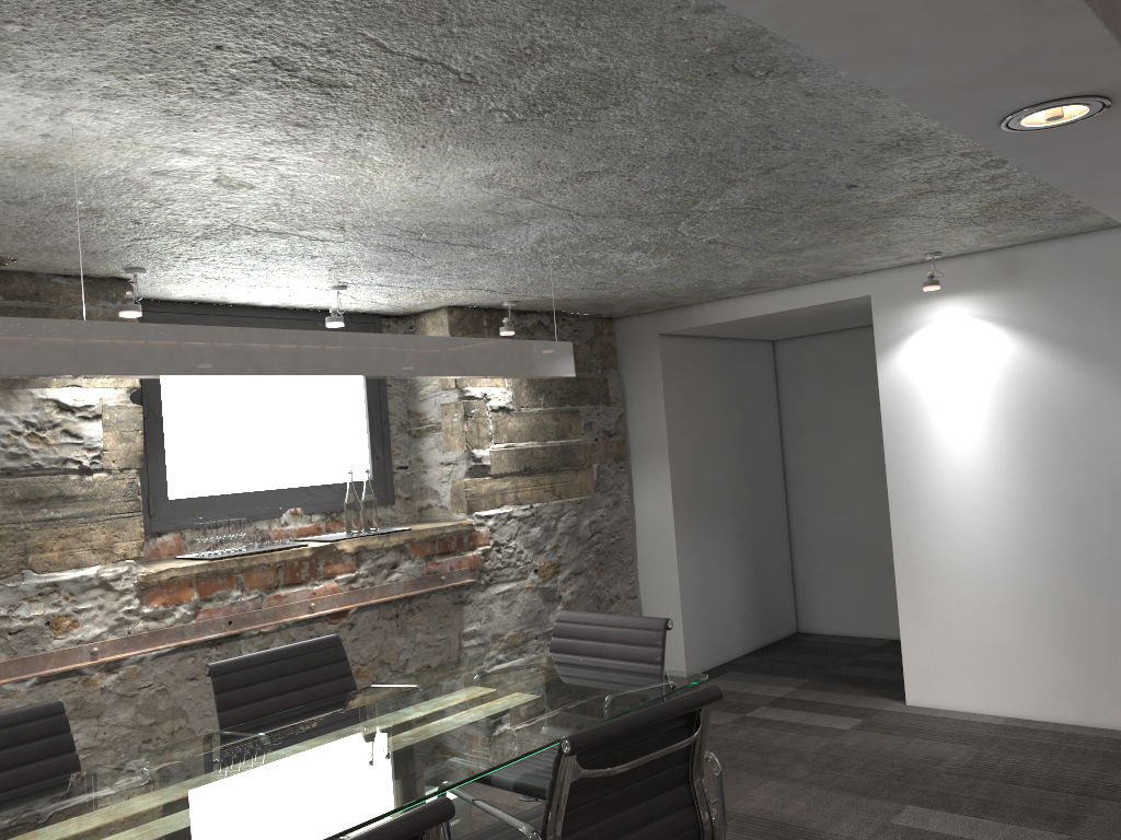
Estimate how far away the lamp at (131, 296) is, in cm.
344.2
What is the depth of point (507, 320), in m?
4.848
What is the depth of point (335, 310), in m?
4.061
